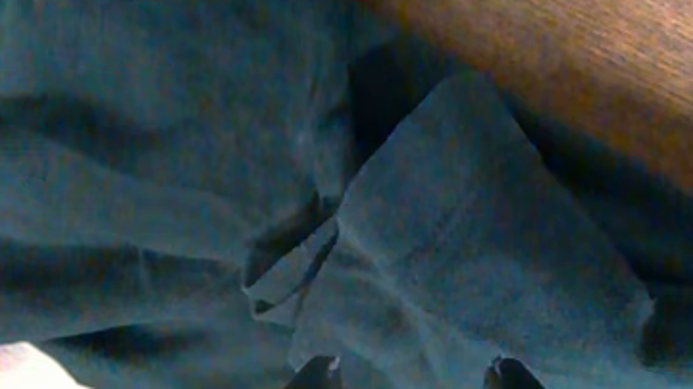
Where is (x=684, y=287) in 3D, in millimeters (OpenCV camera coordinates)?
(73, 20, 128)

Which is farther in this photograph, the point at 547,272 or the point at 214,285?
the point at 214,285

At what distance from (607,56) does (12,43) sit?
6.14 inches

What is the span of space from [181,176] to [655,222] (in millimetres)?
114

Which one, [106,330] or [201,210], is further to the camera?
[106,330]

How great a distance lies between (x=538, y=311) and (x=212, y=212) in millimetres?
83

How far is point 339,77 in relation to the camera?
146 mm

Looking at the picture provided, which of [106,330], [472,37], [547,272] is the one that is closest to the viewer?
[547,272]

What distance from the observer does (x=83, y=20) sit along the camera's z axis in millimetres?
162

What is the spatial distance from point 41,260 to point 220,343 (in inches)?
2.42

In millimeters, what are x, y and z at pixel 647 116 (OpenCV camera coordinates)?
(68, -17, 134)

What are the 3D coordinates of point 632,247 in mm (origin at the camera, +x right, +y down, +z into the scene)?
(64, 12, 134)

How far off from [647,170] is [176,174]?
114 millimetres

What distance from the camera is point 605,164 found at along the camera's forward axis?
0.14m

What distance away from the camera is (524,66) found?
5.60 inches

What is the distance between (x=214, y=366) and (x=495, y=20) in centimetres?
12.8

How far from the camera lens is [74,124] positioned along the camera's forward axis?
0.567ft

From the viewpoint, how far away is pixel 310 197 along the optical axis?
0.15 m

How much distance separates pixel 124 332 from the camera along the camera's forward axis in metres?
0.20

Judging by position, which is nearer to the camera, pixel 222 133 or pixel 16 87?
pixel 222 133

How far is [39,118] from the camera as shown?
17.8 centimetres

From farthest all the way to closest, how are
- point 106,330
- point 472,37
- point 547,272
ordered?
1. point 106,330
2. point 472,37
3. point 547,272

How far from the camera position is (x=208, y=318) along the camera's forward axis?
0.19 meters
